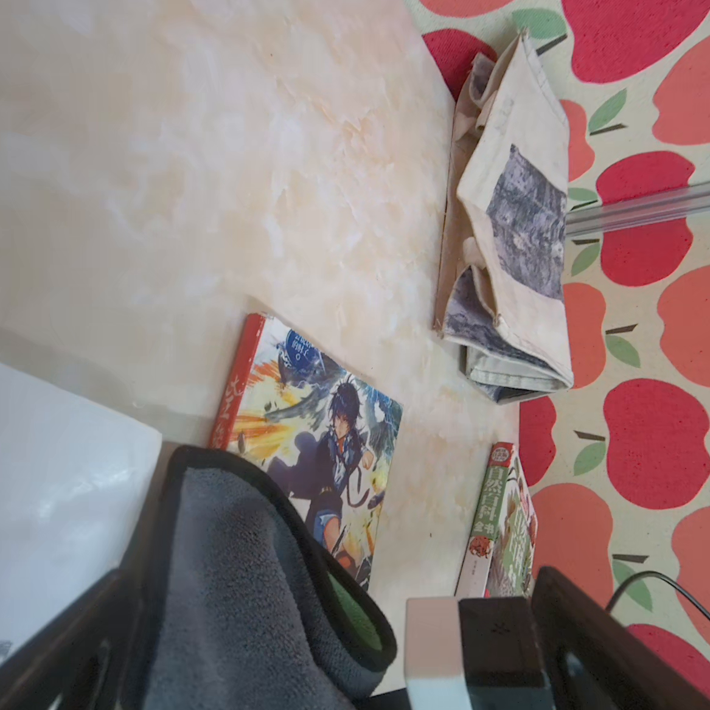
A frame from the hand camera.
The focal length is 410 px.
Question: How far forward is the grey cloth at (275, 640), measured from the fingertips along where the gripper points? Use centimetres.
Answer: 3 cm ahead.

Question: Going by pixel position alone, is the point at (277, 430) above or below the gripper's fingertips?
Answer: In the 2D image, the point at (277, 430) is above the gripper's fingertips.

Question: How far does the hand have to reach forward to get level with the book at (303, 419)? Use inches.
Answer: Still 5 in.

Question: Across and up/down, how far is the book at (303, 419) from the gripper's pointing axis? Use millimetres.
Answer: The gripper should go 19 mm left and 55 mm down.

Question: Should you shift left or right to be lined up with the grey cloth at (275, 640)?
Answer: From what I can see, left.

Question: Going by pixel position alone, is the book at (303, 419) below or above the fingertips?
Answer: In the photo, the book at (303, 419) is above the fingertips.

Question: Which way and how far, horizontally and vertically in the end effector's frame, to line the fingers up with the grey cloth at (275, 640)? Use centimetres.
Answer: It's 2 cm left and 8 cm down.

